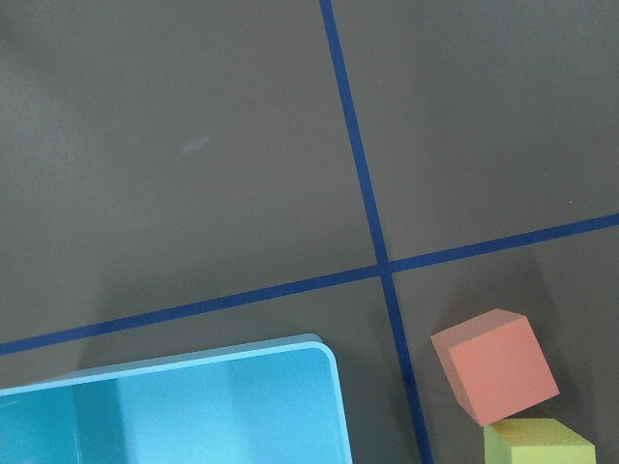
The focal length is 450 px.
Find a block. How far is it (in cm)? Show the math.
Position in the image: (499, 376)
Opposite edges: (474, 318), (515, 412)
Apparent size = √((515 − 474)² + (412 − 318)²) = 103 px
Actual size ≈ 7.7 cm
Depth = focal length × actual size ÷ apparent size = 450 × 7.7 ÷ 103 = 33.6 cm
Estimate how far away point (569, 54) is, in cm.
40.0
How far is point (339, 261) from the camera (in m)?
0.396
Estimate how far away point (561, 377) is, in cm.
38.3
